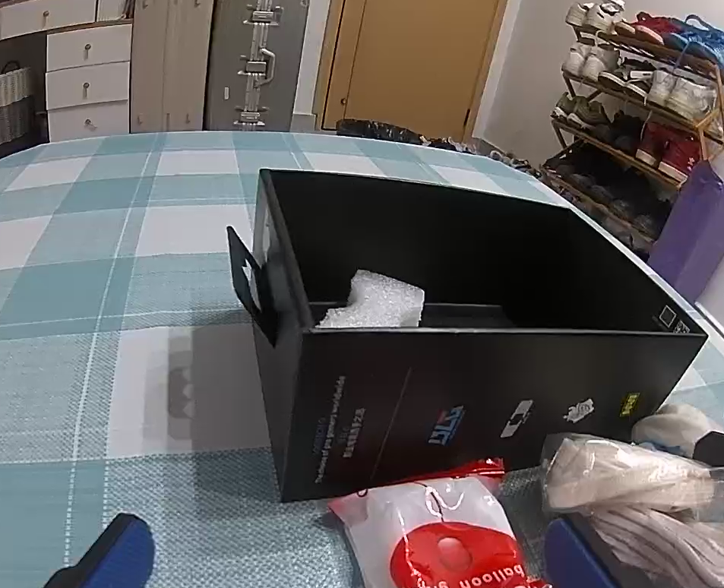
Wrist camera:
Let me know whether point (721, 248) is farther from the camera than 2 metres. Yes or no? no
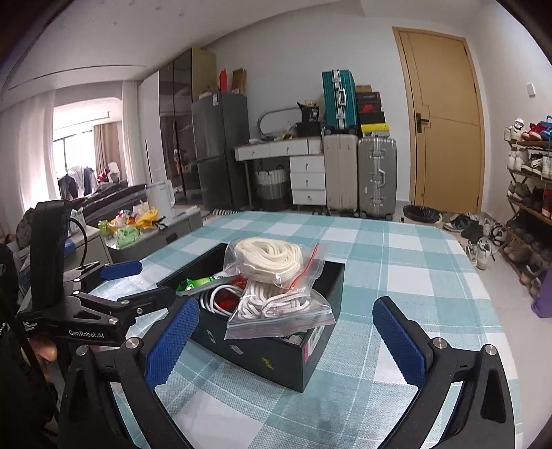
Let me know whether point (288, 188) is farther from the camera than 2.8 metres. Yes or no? no
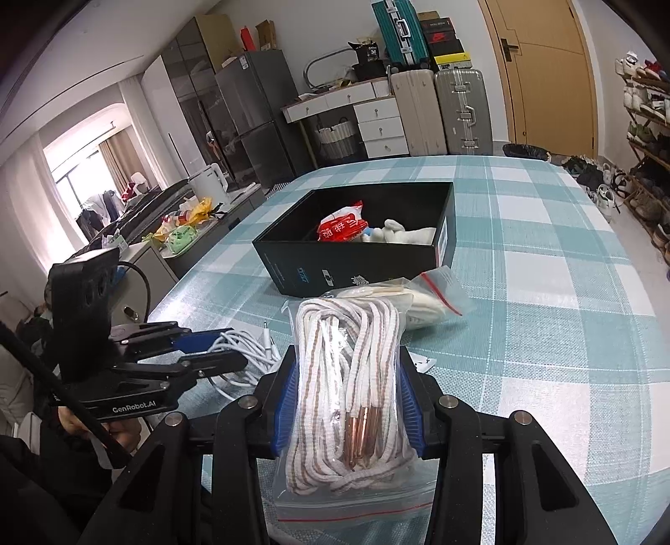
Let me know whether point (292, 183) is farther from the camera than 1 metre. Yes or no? no
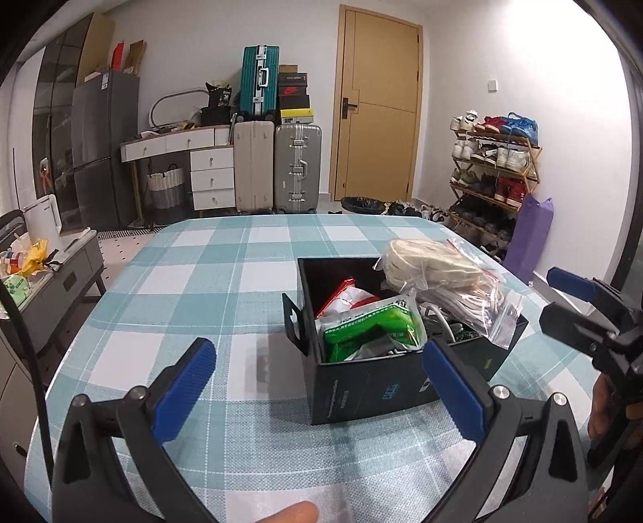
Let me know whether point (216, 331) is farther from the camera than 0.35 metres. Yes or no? no
